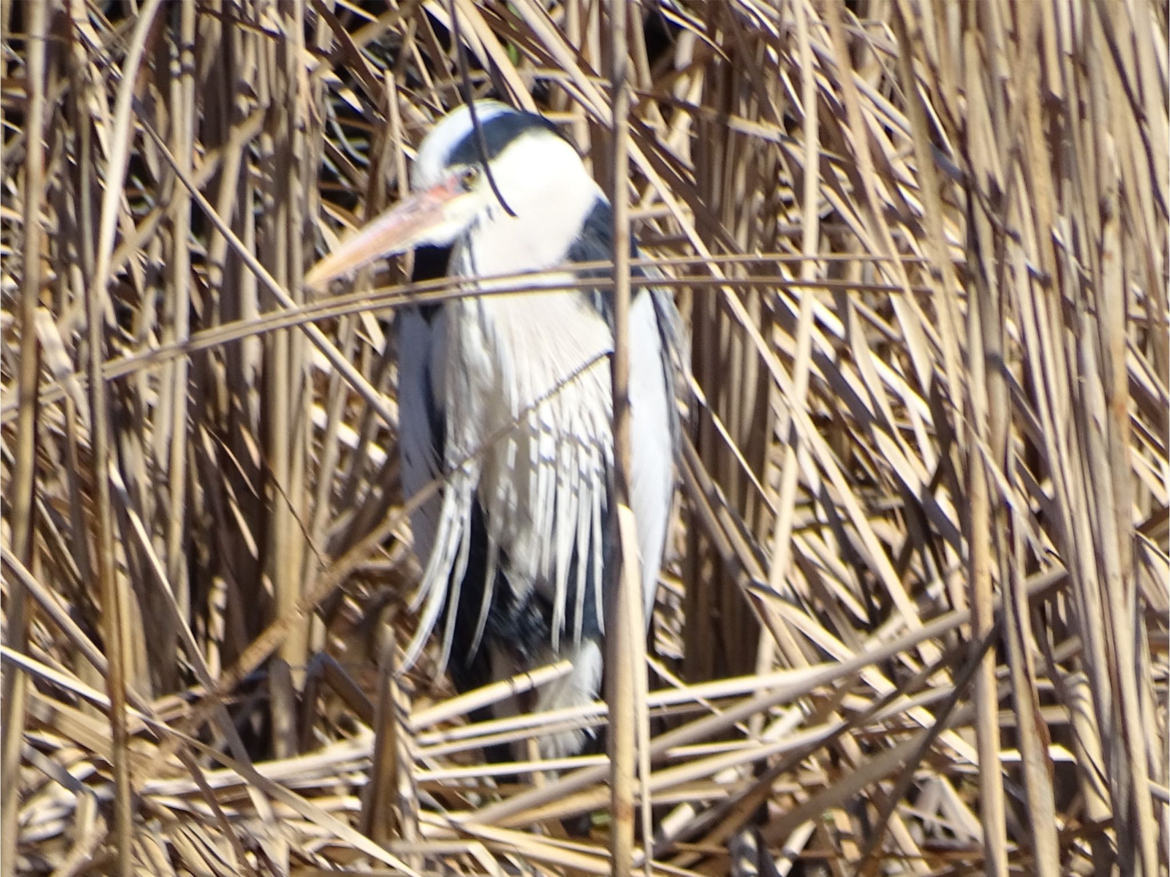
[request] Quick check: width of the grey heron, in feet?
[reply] 0.6
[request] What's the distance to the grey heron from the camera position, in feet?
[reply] 4.9
